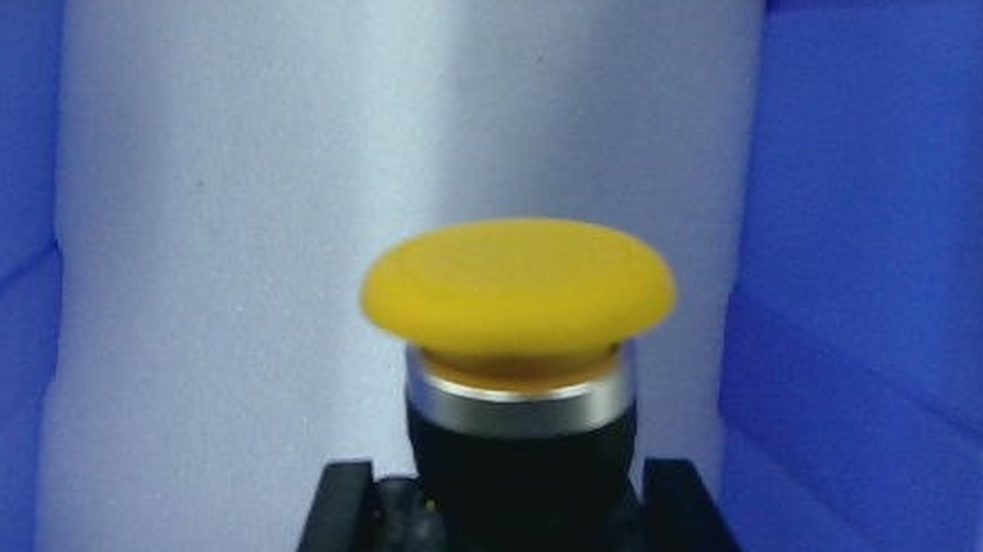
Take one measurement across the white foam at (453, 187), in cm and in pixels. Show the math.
True size ≈ 17.0 cm
Edges: (61, 165), (737, 203)
Size in pixels = √((737 − 61)² + (203 − 165)²) = 677 px
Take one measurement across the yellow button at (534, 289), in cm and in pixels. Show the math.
True size ≈ 4.2 cm
Edges: (363, 289), (675, 289)
Size in pixels = 675 − 363 = 312 px
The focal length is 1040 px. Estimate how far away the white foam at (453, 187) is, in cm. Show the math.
Distance from the camera = focal length × true size ÷ size in pixels = 1040 × 17.0 ÷ 677 = 26.1 cm
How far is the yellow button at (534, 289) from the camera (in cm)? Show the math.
Distance from the camera = focal length × true size ÷ size in pixels = 1040 × 4.2 ÷ 312 = 14.0 cm
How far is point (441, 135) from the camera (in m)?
0.26
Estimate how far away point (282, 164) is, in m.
0.26
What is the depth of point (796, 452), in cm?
23.5
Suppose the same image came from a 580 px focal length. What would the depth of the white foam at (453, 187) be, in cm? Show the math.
Distance from the camera = focal length × true size ÷ size in pixels = 580 × 17.0 ÷ 677 = 14.6 cm
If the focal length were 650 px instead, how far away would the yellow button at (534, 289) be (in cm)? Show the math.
Distance from the camera = focal length × true size ÷ size in pixels = 650 × 4.2 ÷ 312 = 8.8 cm
